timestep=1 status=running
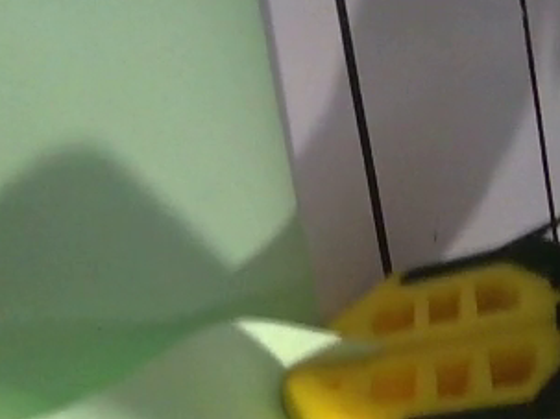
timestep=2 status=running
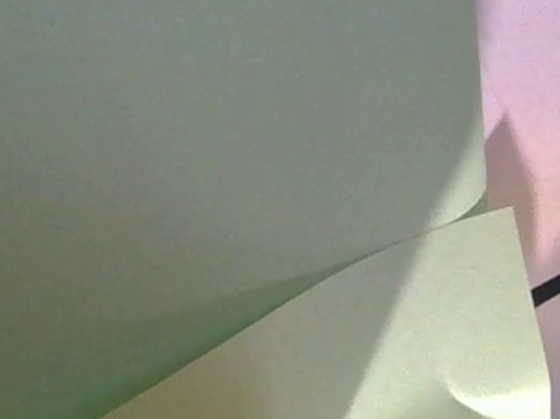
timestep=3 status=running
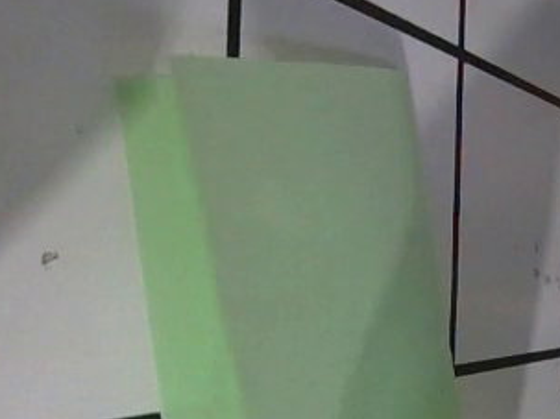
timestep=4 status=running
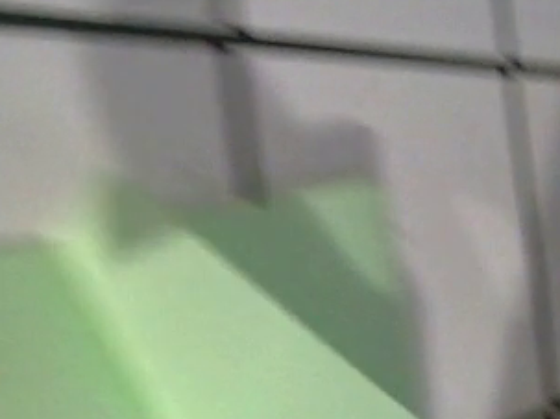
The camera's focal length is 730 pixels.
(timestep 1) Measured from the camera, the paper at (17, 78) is 5 in away.
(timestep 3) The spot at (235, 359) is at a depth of 5 in.
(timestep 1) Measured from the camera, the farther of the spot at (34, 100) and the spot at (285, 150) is the spot at (285, 150).
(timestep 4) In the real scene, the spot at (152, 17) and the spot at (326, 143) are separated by 2 in, point to point.
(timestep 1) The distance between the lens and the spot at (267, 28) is 7 in.
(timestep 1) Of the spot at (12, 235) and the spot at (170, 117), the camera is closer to the spot at (12, 235).
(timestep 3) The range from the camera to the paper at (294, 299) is 6 in.
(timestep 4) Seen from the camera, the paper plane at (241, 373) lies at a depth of 6 in.
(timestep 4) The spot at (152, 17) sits 5 in from the camera.
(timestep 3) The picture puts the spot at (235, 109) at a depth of 6 in.
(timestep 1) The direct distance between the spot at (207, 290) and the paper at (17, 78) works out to 2 in.
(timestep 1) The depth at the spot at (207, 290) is 6 in.
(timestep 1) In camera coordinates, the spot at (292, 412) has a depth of 7 in.
